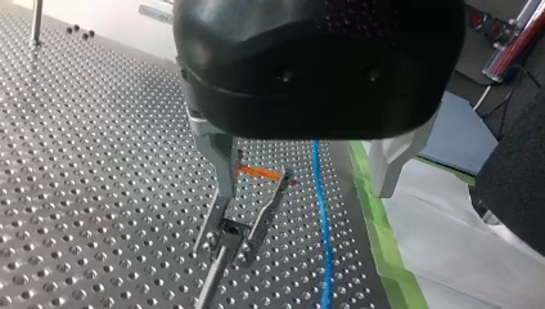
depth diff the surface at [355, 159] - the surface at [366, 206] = 0.146 m
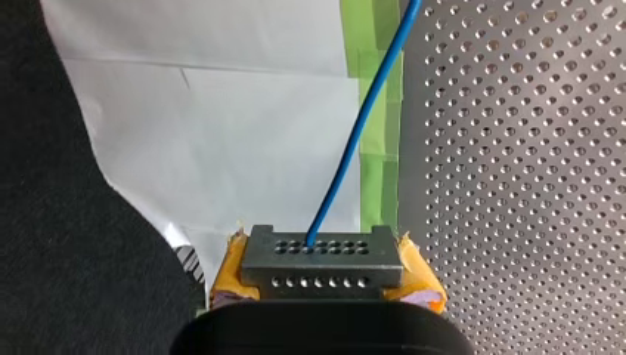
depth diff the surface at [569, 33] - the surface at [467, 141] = -0.076 m
